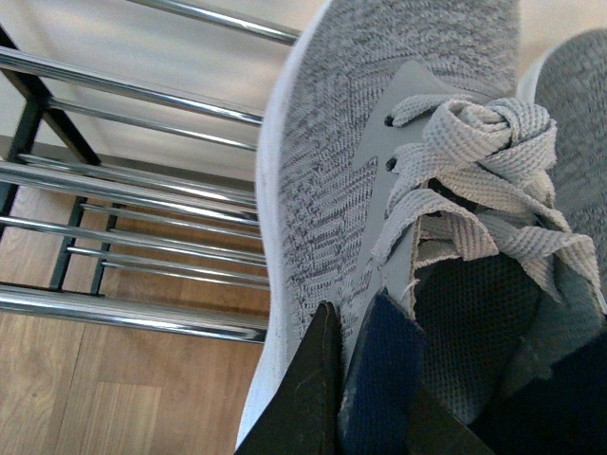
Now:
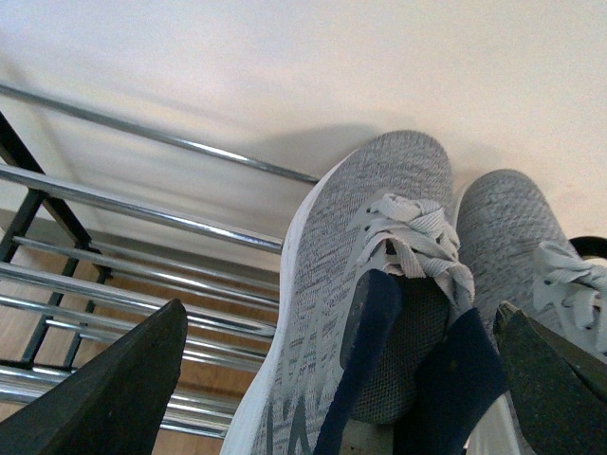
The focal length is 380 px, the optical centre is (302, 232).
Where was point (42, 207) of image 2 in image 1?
[43, 121]
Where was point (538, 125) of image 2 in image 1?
out of view
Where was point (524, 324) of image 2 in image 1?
on the gripper
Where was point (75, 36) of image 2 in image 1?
out of view
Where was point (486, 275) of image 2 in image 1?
[579, 156]
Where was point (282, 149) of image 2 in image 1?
hidden
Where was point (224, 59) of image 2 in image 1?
out of view
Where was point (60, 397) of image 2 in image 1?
on the gripper
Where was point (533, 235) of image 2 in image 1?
out of view
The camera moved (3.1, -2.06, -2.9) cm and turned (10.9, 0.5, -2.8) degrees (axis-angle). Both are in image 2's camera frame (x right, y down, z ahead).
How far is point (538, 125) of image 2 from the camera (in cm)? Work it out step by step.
In image 1: out of view, so can't triangulate
Depth by eye ≈ 26.9 cm
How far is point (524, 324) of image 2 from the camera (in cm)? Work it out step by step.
In image 1: it moves with the camera, so can't triangulate
Depth by eye ≈ 8.8 cm
